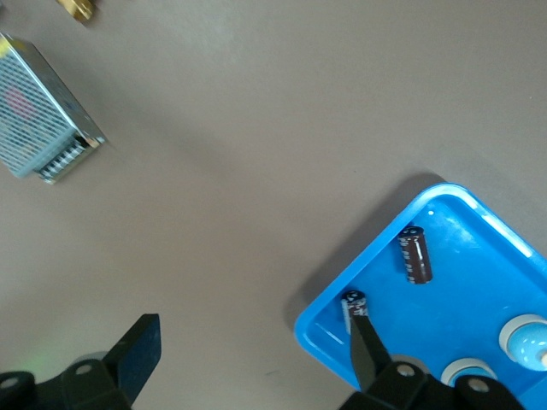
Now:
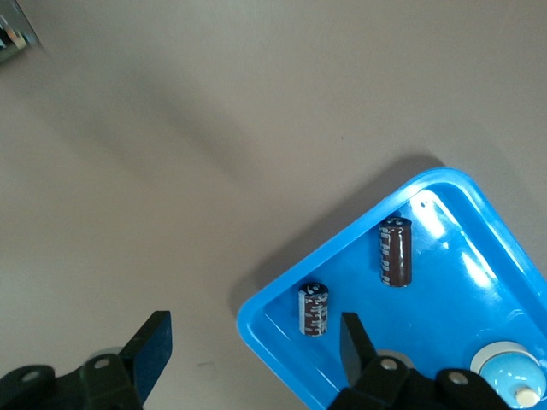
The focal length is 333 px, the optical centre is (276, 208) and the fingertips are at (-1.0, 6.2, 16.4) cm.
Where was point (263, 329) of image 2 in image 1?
[317, 336]
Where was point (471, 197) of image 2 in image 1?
[468, 203]
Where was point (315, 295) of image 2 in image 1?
[355, 301]
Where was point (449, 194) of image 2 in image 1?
[451, 202]
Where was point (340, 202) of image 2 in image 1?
[362, 221]
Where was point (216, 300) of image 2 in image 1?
[273, 318]
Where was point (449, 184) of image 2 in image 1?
[449, 194]
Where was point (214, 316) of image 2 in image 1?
[274, 331]
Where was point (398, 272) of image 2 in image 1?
[420, 271]
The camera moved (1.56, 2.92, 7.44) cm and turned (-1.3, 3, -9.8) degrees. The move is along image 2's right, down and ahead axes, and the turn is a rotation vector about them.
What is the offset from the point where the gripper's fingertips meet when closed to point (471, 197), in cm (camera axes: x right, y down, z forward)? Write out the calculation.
Same point in image 1: (468, 203)
Lens distortion: small
Without the rotation = (468, 203) rotated by (1.3, -3, 9.8) degrees = (444, 226)
Parallax in y = 226 - 197 = 29 px
Pixels from centre = 226 - 208 = 18 px
Depth = (focal length * move down - pixels from centre * move ahead) / parallax = (333 * 2.92 - 18 * 7.44) / 29 = (972.36 - 133.92) / 29 = 838.44 / 29 = 28.9 cm
Right of the camera: about 17.1 cm
Down from the camera: about -1.0 cm
From the fingertips = (right, down, depth) - fingertips = (17.1, -1.0, 28.9) - (-1.0, 6.2, 16.4) = (18.1, -7.2, 12.5) cm
Between the fingers? no
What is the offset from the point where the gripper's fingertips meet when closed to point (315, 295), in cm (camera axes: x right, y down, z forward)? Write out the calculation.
Same point in image 1: (355, 301)
Lens distortion: small
Without the rotation = (355, 301) rotated by (1.3, -3, 9.8) degrees = (320, 302)
Parallax in y = 302 - 295 = 7 px, too small to triangulate
Depth: about 32.1 cm
Right of the camera = (x - centre x) * depth / focal length = (315 - 276) * 32.1 / 333 = 3.8 cm
Down from the camera = (y - centre y) * depth / focal length = (295 - 208) * 32.1 / 333 = 8.4 cm
From the fingertips = (right, down, depth) - fingertips = (3.8, 8.4, 32.1) - (-1.0, 6.2, 16.4) = (4.8, 2.2, 15.7) cm
Between the fingers? no
